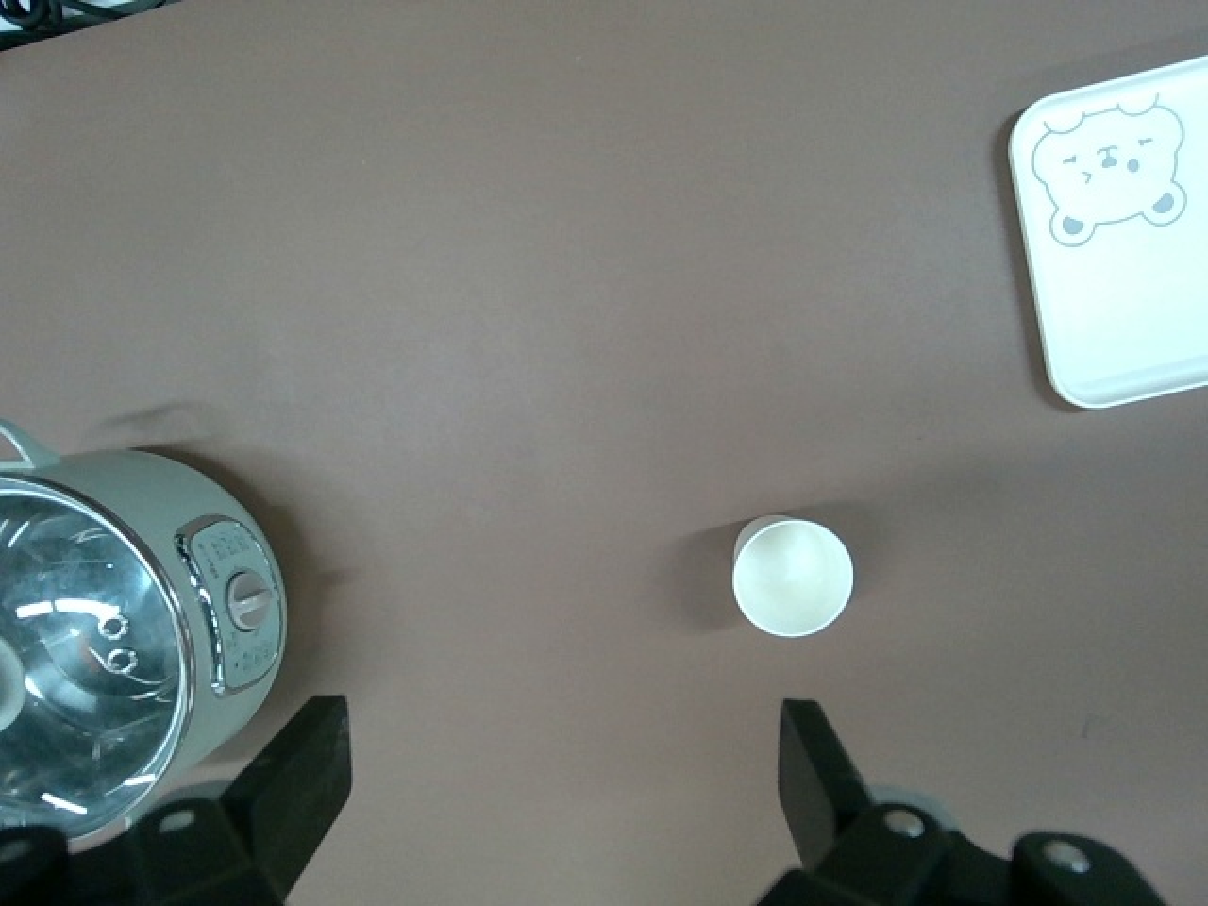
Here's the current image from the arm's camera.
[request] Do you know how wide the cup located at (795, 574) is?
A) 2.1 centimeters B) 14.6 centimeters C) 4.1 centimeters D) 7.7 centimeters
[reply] D
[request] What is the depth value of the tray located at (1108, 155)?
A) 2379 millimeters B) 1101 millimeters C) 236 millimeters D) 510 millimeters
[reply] D
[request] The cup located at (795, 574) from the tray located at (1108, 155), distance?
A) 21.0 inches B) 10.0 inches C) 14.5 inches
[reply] C
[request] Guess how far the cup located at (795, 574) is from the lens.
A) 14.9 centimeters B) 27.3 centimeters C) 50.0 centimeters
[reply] C
